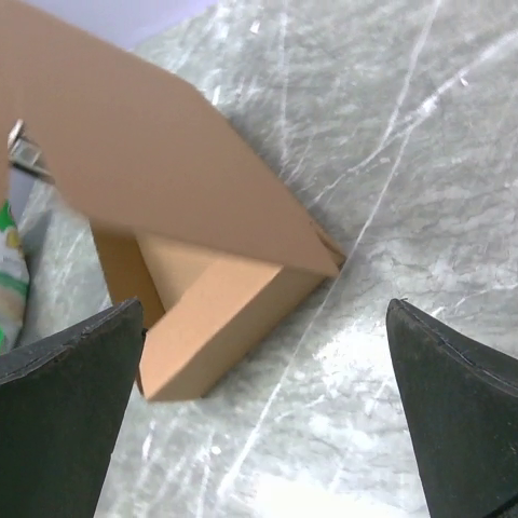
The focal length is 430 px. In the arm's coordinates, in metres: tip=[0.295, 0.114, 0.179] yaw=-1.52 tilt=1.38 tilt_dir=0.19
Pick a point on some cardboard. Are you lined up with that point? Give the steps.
Cardboard: at (202, 234)
Going straight down, the gripper lands at: (425, 381)
Error right in the picture ≈ -0.060 m
Error up in the picture ≈ 0.060 m
Picture right, in the arm's axes = (cos(yaw), sin(yaw)) = (cos(-1.52), sin(-1.52)) = (0.051, -0.999)
Picture up, in the arm's axes = (-sin(yaw), cos(yaw)) = (0.999, 0.051)
Move = error right × picture right + error up × picture up = -0.060 × (0.051, -0.999) + 0.060 × (0.999, 0.051) = (0.057, 0.063) m
Goal = tip + move = (0.295, 0.114) + (0.057, 0.063) = (0.352, 0.177) m
Distance to move = √(0.057² + 0.063²) = 0.085 m
Lined up (within 0.02 m)? 0.085 ≥ 0.02, so no
